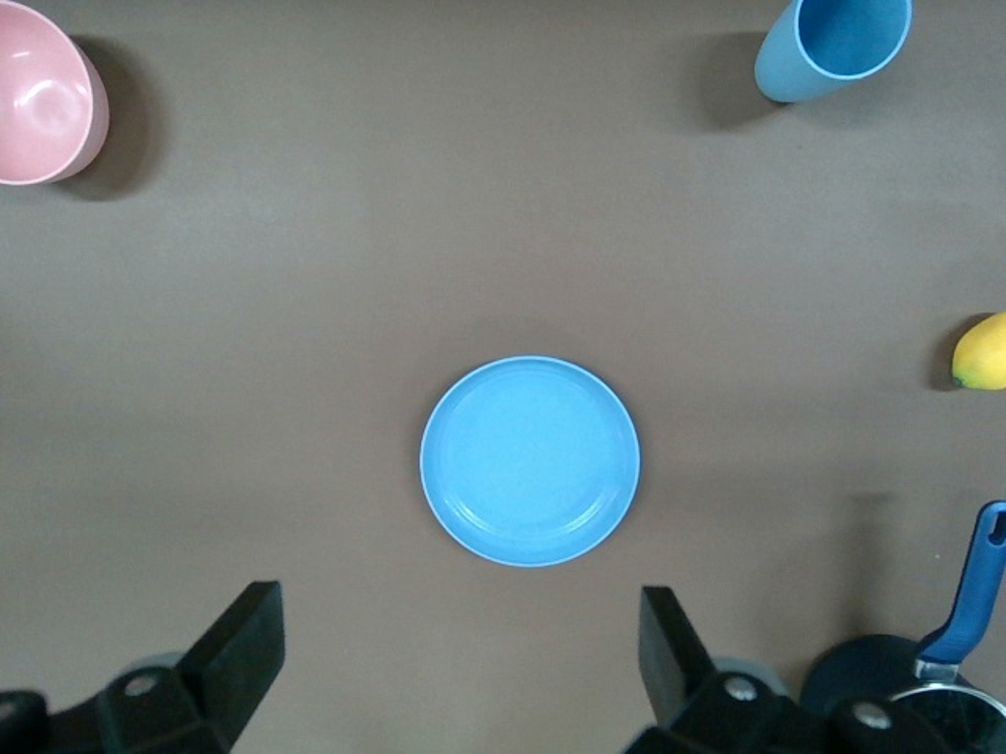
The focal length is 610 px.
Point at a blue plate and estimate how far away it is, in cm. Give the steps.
Pixel: (528, 456)
Opposite edges: (420, 461), (638, 461)
Apparent size = 638 - 420 = 218 px
True size ≈ 20.0 cm
Depth = focal length * true size / apparent size = 610 * 20.0 / 218 = 56.0 cm
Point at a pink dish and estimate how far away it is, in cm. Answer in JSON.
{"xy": [54, 101], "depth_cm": 51.7}
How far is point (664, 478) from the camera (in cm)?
57.3
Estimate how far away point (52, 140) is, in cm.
52.2
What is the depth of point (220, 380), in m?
0.564
